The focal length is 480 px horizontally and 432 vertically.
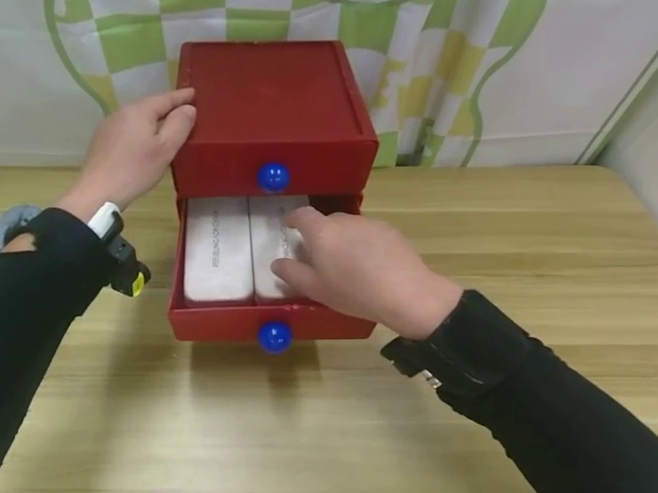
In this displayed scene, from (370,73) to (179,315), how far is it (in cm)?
41.6

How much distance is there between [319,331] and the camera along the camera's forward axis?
553 mm

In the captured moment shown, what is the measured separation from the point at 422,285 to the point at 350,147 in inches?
6.40

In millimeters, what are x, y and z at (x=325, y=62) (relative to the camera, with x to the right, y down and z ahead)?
(-4, -220, 524)

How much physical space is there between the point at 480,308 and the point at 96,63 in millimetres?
486

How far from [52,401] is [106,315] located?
11.2 centimetres

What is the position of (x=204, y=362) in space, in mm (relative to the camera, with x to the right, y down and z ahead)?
(-132, 137, 501)

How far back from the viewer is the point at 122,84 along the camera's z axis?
544 mm

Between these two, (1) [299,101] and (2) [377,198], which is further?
(2) [377,198]

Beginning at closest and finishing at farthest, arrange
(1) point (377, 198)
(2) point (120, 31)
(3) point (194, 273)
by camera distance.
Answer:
(3) point (194, 273) < (2) point (120, 31) < (1) point (377, 198)

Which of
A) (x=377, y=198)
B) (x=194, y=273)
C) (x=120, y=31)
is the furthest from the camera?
(x=377, y=198)

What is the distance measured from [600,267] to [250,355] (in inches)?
17.86

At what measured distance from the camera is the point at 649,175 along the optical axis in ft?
2.468

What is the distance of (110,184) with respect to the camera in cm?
33.9

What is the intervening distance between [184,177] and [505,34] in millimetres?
420

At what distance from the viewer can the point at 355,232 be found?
0.370m

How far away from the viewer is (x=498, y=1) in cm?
56.6

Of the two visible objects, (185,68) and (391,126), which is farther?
(391,126)

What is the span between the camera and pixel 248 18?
54.4cm

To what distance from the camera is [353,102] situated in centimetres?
47.5

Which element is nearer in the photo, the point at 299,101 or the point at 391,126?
the point at 299,101

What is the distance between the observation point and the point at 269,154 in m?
0.432

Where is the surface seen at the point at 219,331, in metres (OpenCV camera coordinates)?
(-0.096, 0.083, 0.417)
